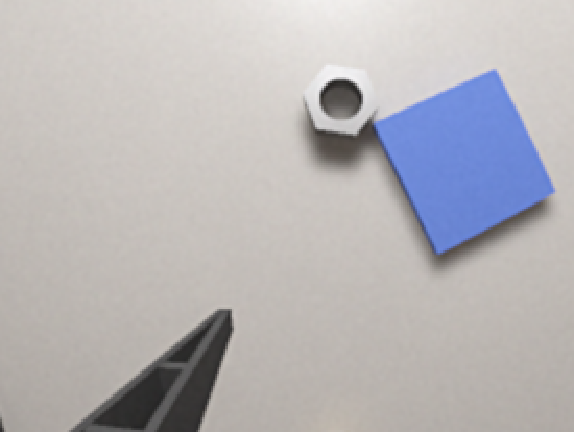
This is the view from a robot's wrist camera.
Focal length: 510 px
> is pixel (236,17) closer than 50cm to the camera
Return a boolean.
true
> What's the as-the-crow-flies distance from the tile at (464,159) to the nut at (351,84) in cm?
5.3cm
> Need depth of the tile at (464,159) from the camera. In cm, please.
19.1cm
> How distant is pixel (65,9) from pixel (305,203) in cm?
14.6cm
> what is distance of pixel (36,284) to the camera
In cm, please.
21.1cm
> I want to know how far the nut at (351,84) is from the camera. In cm, please.
19.5cm
> How far does the camera sit from pixel (305,203) in cm?
20.3cm
> distance camera pixel (49,278)
In cm, please.
21.0cm
